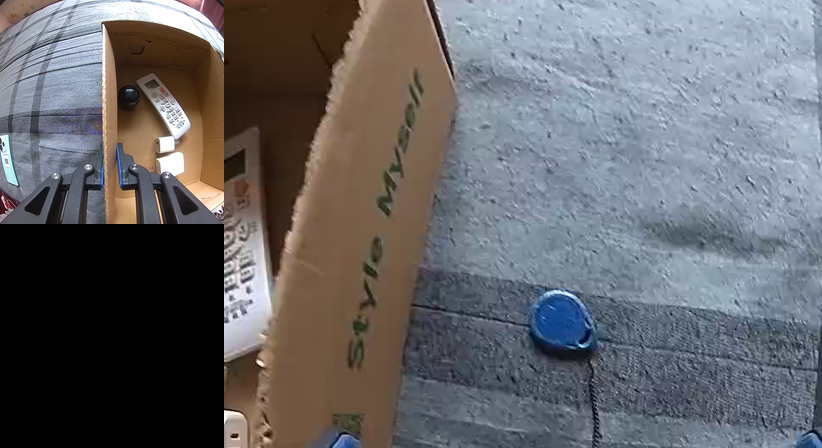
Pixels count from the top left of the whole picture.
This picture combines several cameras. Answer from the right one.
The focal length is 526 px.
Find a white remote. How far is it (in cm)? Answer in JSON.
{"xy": [231, 244], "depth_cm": 23.7}
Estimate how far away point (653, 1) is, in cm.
29.1
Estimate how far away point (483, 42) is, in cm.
28.1
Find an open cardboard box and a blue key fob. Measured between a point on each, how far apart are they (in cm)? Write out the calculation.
Open cardboard box: at (371, 235), depth ~ 19.2 cm
Blue key fob: at (562, 322), depth ~ 24.6 cm
Offset in the image plane ~ 8.2 cm
Depth offset = 24.6 - 19.2 = 5.4 cm
Total distance = sqrt(offset in the image plane**2 + depth offset**2) = sqrt(8.2**2 + 5.4**2) = 9.8 cm
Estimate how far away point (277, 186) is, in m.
0.265
